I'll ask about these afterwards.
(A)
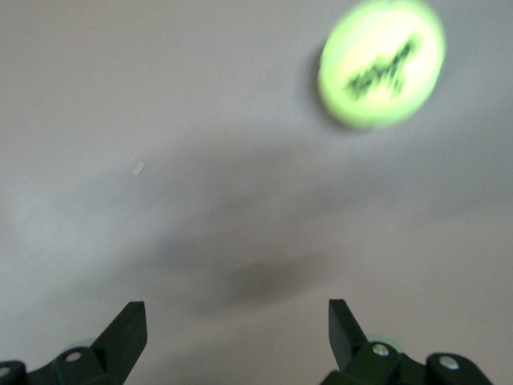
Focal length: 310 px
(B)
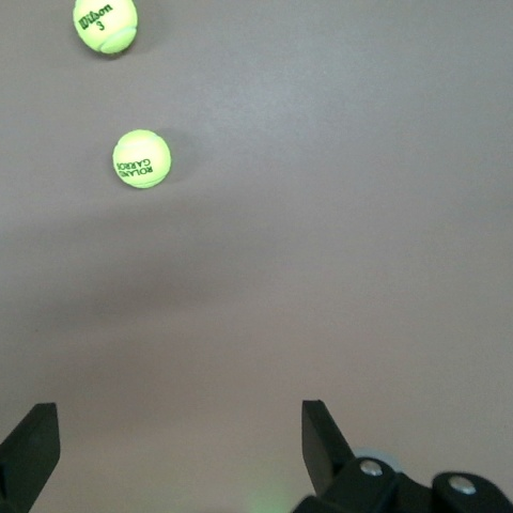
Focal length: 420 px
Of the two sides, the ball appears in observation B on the left.
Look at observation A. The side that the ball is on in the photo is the right.
